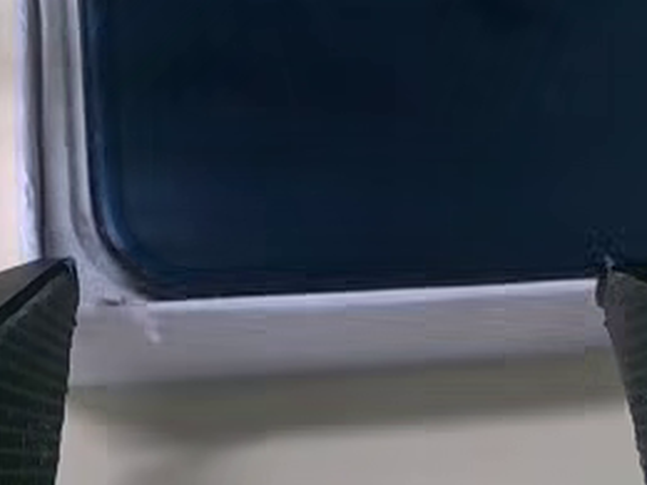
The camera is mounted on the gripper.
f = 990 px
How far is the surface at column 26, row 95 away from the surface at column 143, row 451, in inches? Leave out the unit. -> 1.9
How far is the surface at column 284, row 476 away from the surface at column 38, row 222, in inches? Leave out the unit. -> 1.8
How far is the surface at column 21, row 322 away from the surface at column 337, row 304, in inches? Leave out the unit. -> 1.7
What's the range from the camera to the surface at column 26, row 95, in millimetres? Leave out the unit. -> 123
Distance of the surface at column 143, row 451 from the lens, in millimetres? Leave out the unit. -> 128
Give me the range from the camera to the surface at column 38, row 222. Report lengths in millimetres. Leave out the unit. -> 120
